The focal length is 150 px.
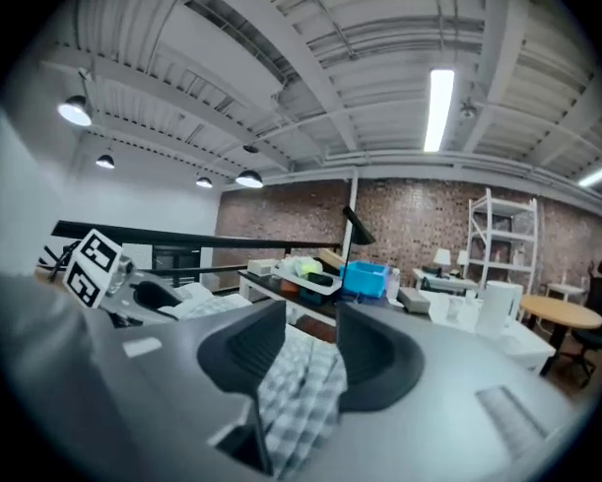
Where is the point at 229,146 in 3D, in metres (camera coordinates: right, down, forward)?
(-1.861, -2.372, 3.175)

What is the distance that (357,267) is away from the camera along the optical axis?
1.273m

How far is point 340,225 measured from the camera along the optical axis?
115.69 inches

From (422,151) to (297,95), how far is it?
6.700 ft

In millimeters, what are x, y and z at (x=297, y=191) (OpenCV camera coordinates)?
(-105, -1240, 3619)

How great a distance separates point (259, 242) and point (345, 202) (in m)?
2.215

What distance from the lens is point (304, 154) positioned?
10.470ft

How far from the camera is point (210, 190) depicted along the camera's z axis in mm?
5362

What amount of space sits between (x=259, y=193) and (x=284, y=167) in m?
1.354

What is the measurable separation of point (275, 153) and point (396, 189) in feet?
9.055

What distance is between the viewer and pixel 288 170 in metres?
3.630

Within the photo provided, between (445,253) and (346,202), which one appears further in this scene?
(346,202)

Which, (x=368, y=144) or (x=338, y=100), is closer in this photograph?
(x=338, y=100)

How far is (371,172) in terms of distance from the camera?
2.538m

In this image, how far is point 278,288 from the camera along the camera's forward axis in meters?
0.867

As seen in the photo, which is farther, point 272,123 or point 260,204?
point 260,204

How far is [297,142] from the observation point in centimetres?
277.0

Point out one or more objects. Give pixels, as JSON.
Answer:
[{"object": "grey-and-white checked pillowcase", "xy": [301, 405]}]
